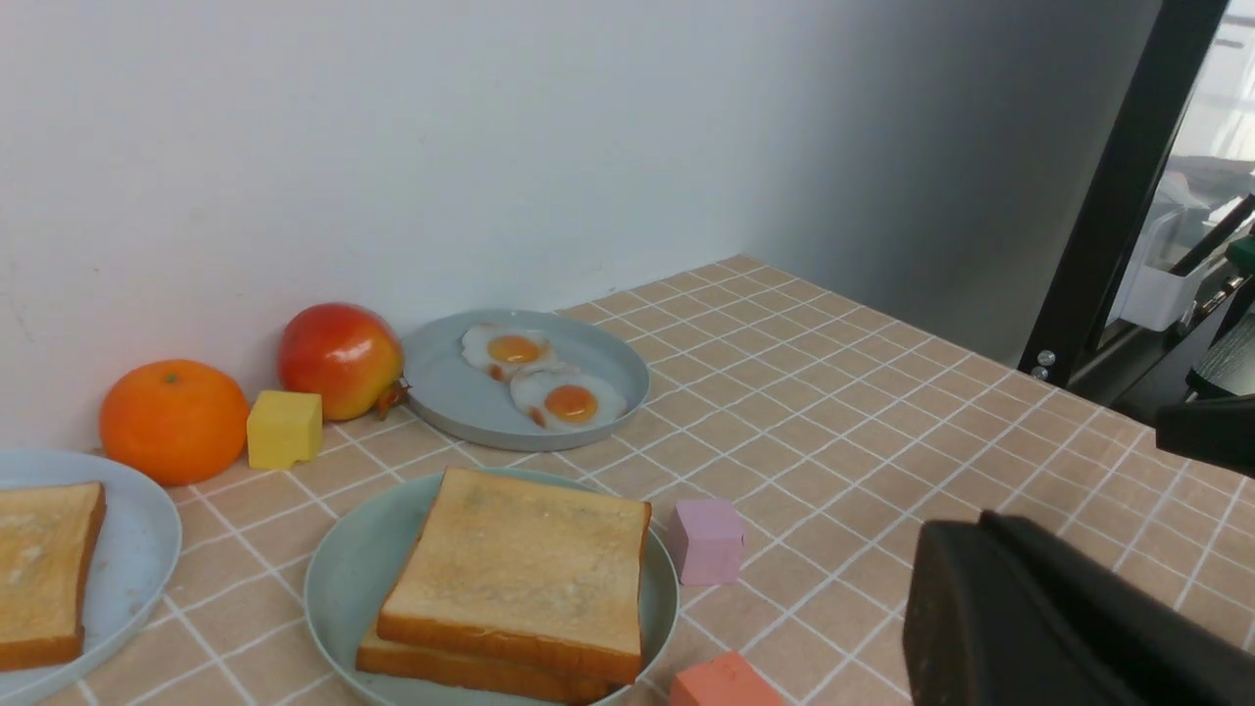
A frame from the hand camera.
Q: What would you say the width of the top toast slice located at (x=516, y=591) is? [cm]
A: 11.6 centimetres
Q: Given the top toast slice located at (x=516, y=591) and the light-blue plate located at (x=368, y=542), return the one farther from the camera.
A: the light-blue plate
